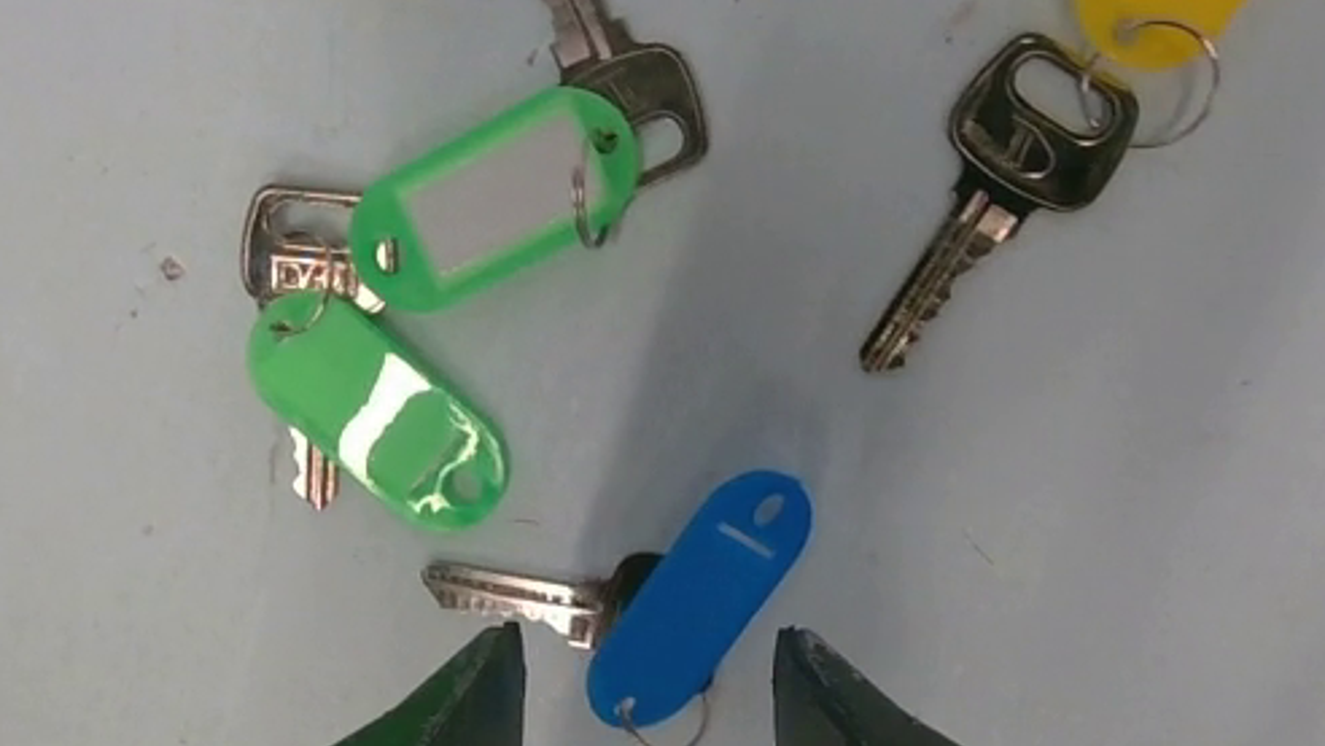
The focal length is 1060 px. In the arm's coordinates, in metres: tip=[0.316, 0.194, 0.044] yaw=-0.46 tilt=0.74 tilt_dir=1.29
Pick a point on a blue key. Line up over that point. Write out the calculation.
Blue key: pixel (731, 558)
Where the gripper would land: (665, 623)
Gap right in the image: about 0.010 m
Gap up in the image: about 0.011 m
Image right, in the arm's axes = (cos(yaw), sin(yaw)) = (cos(-0.46), sin(-0.46)) = (0.896, -0.444)
Image up, in the arm's axes = (-sin(yaw), cos(yaw)) = (0.444, 0.896)
Move = gap right * image right + gap up * image up = 0.010 * (0.896, -0.444) + 0.011 * (0.444, 0.896) = (0.014, 0.005) m
New position = tip + move = (0.316, 0.194) + (0.014, 0.005) = (0.330, 0.199) m
Length of the move = sqrt(0.014^2 + 0.005^2) = 0.015 m
Lined up already (within 0.02 m)? 0.015 < 0.02, so yes
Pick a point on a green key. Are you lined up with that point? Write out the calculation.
Green key: pixel (364, 402)
Where the gripper would land: (665, 623)
Gap right in the image: about -0.050 m
Gap up in the image: about 0.034 m
Image right, in the arm's axes = (cos(yaw), sin(yaw)) = (cos(-0.46), sin(-0.46)) = (0.896, -0.444)
Image up, in the arm's axes = (-sin(yaw), cos(yaw)) = (0.444, 0.896)
Move = gap right * image right + gap up * image up = -0.050 * (0.896, -0.444) + 0.034 * (0.444, 0.896) = (-0.030, 0.053) m
New position = tip + move = (0.316, 0.194) + (-0.030, 0.053) = (0.286, 0.247) m
Length of the move = sqrt((-0.030)^2 + 0.053^2) = 0.061 m
Lined up (within 0.02 m)? 0.061 >= 0.02, so no
